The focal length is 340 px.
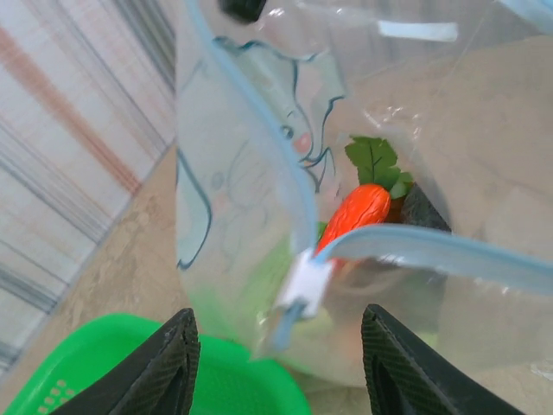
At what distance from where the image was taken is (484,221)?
0.331 metres

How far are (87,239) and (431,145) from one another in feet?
1.924

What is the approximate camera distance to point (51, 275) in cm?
55.0

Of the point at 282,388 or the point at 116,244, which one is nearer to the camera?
the point at 282,388

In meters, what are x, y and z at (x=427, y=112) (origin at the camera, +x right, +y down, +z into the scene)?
(0.221, -0.132, 0.480)

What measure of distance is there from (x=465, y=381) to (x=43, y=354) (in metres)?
0.554

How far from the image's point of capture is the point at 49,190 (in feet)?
1.825

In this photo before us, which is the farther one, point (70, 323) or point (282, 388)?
point (70, 323)

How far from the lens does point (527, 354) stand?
248 mm

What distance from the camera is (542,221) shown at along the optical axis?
0.308 metres

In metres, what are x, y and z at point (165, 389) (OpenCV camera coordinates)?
(-0.023, 0.040, 0.073)

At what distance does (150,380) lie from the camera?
0.211 feet

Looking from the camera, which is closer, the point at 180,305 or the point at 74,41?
the point at 180,305

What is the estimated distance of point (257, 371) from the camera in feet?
0.719

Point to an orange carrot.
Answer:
(356, 211)

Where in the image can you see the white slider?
(307, 281)

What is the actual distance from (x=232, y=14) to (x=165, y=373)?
13.2cm

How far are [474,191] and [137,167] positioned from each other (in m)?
0.622

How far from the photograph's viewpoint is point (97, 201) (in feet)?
2.063
